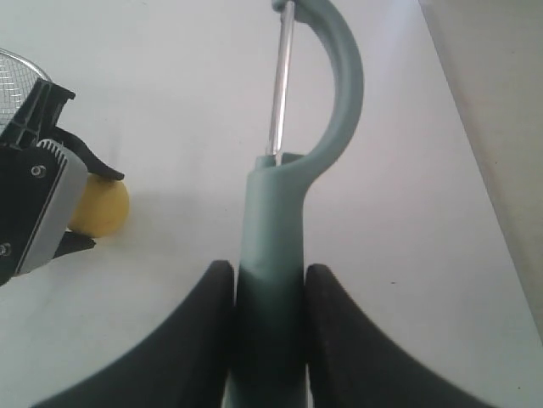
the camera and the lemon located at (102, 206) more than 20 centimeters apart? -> Yes
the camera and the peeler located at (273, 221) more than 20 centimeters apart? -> No
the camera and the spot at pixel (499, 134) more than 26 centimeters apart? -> Yes
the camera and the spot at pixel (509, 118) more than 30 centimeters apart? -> Yes
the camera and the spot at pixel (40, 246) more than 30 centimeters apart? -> No
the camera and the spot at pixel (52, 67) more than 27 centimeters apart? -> Yes
